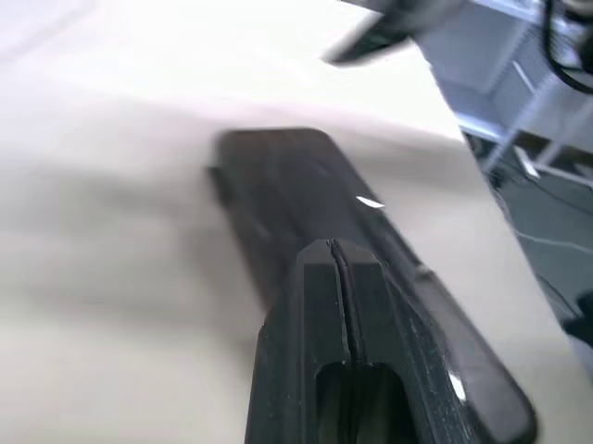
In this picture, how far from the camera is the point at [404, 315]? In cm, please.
Depth: 6.5 centimetres.

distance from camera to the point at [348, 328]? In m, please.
That's 0.061 metres.

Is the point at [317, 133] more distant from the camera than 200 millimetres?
yes

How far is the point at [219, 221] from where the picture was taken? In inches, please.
Looks like 7.5 inches.

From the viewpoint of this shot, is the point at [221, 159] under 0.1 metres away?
no

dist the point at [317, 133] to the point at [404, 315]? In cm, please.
It comes to 19.0 centimetres.

